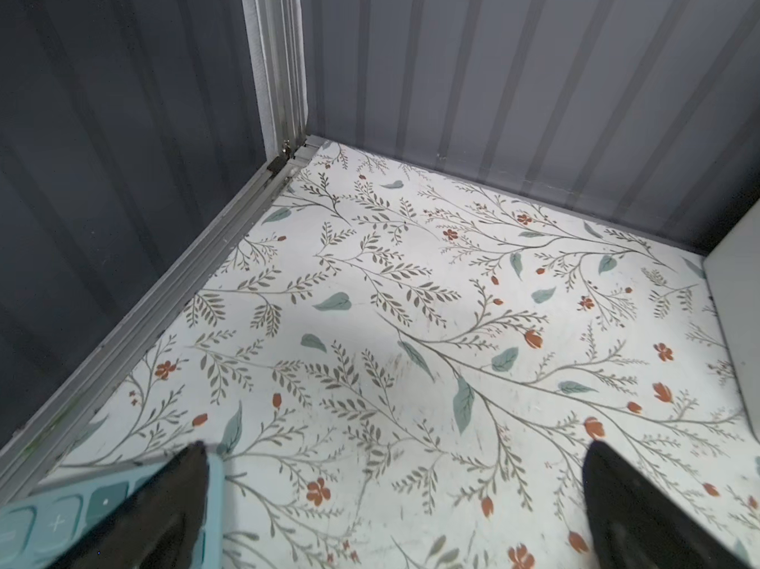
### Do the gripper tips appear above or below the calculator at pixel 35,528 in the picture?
above

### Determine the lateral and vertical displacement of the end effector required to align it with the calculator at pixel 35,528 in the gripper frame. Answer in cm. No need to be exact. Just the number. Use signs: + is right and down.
(-19, 12)

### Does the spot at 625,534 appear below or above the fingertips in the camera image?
below

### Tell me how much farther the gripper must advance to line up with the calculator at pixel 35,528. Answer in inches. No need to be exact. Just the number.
2

